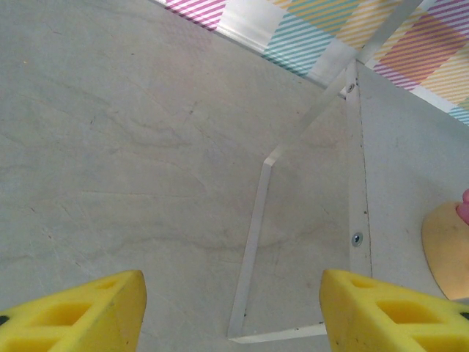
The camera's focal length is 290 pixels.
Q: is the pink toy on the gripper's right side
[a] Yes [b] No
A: a
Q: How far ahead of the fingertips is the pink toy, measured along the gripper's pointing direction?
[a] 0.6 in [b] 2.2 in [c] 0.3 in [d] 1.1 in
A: b
